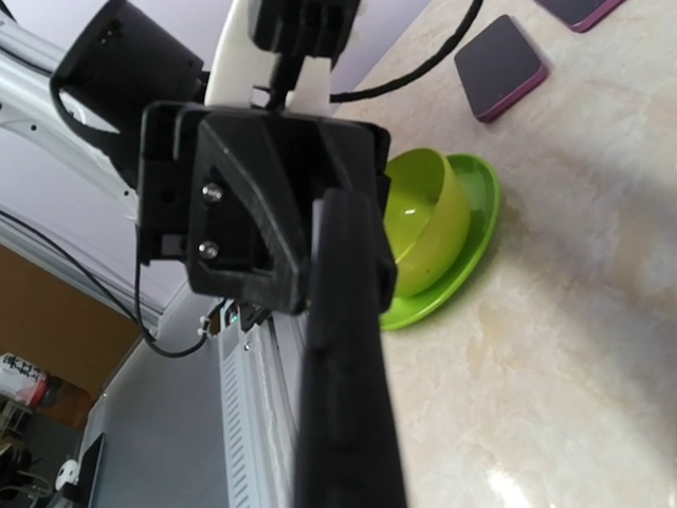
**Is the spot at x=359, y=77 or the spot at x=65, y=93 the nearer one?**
spot at x=65, y=93

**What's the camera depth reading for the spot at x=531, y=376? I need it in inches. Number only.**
10.5

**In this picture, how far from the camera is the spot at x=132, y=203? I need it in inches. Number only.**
19.7

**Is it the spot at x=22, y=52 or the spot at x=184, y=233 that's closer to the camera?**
spot at x=184, y=233

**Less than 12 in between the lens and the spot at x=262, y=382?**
No.

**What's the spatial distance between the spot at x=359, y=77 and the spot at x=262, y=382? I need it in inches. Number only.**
18.9

